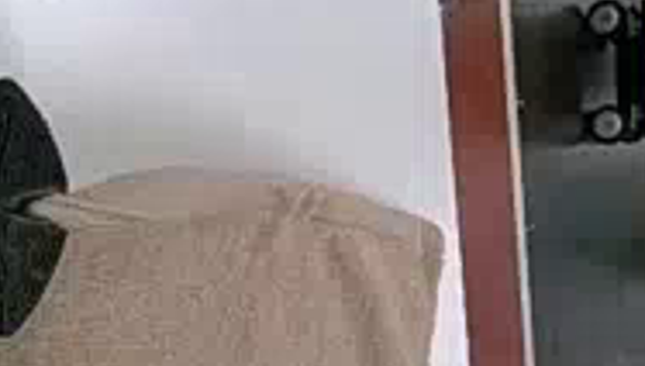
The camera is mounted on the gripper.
| distance from camera to the spot at pixel (x=553, y=43) | 12ft |
| the spot at pixel (x=74, y=167) depth (from camera) | 1ft |
| the spot at pixel (x=553, y=43) to the spot at pixel (x=532, y=39) dist | 1ft |
| est. distance the spot at pixel (x=581, y=333) to the spot at pixel (x=74, y=167) | 13ft |
